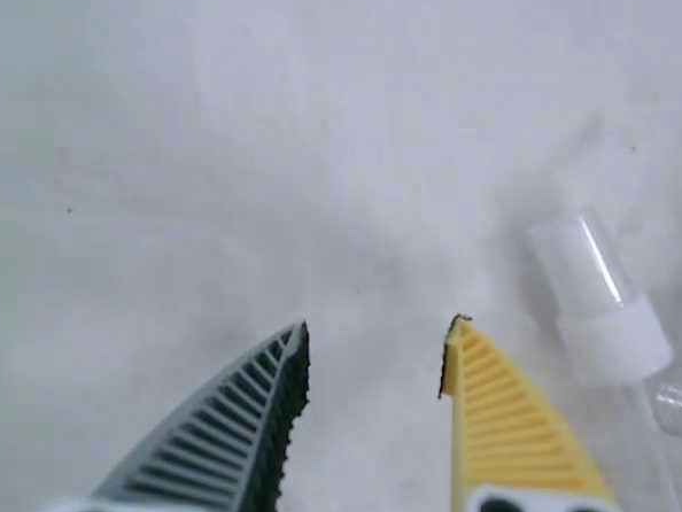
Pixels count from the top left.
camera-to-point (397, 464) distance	0.15 m
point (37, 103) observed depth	0.14 m
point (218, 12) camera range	0.13 m
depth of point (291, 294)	0.14 m
